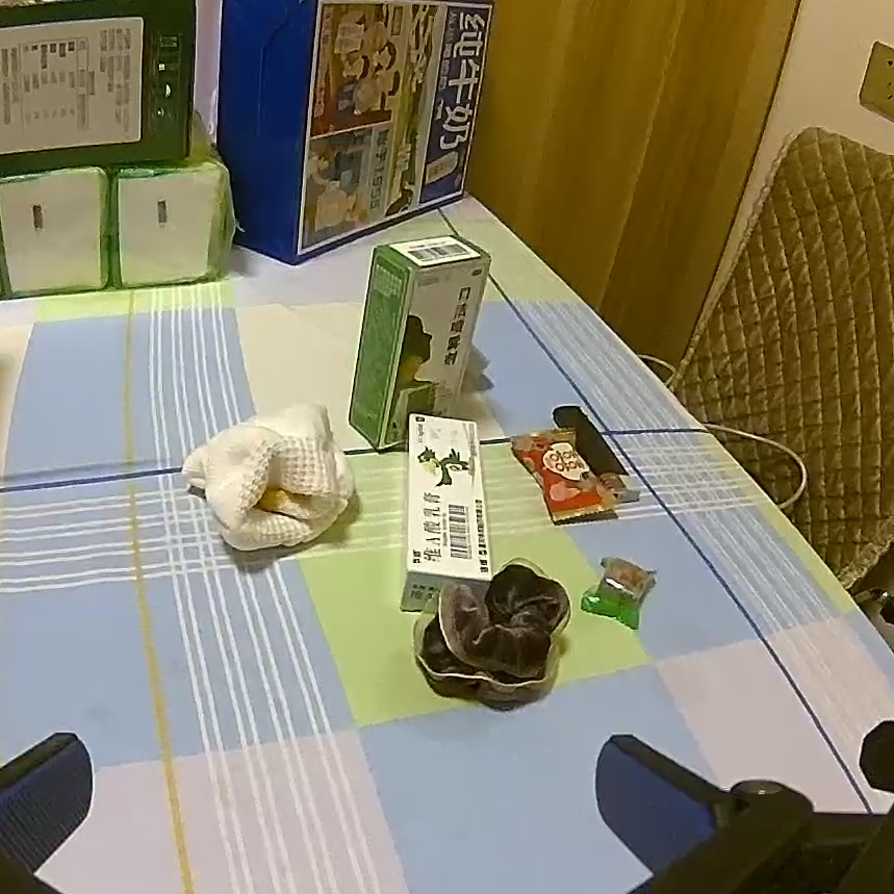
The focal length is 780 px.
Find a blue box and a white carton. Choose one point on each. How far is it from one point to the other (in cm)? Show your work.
Blue box: pixel (346, 105), depth ≈ 54.1 cm
White carton: pixel (444, 453), depth ≈ 40.9 cm
Gap in the image plane ≈ 30.3 cm
Depth gap = 54.1 − 40.9 = 13.2 cm
Straight-line distance = √(gap in the image plane² + depth gap²) = √(30.3² + 13.2²) = 33.1 cm
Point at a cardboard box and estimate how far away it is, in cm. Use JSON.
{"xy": [56, 72], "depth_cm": 42.2}
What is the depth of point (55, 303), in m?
0.526
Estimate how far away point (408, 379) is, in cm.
41.2
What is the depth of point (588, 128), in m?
0.796
